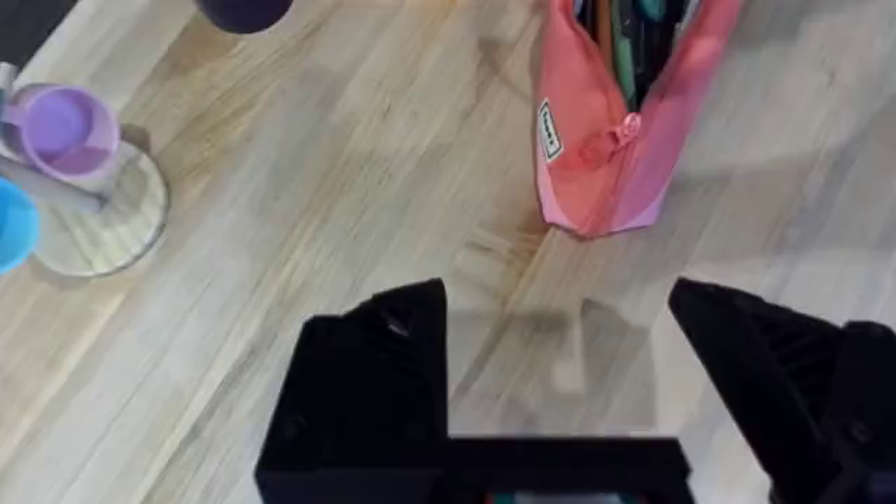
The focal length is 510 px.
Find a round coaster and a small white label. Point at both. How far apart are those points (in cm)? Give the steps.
Round coaster: pixel (91, 244), depth ≈ 35.5 cm
Small white label: pixel (552, 144), depth ≈ 32.7 cm
Difference across the image ≈ 32.1 cm
Depth difference = 35.5 - 32.7 = 2.8 cm
Total distance = √(difference across the image² + depth difference²) = √(32.1² + 2.8²) = 32.2 cm
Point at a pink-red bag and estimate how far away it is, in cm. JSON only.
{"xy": [611, 147], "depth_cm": 27.3}
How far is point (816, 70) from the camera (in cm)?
37.3
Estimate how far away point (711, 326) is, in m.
0.191
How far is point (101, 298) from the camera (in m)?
0.355
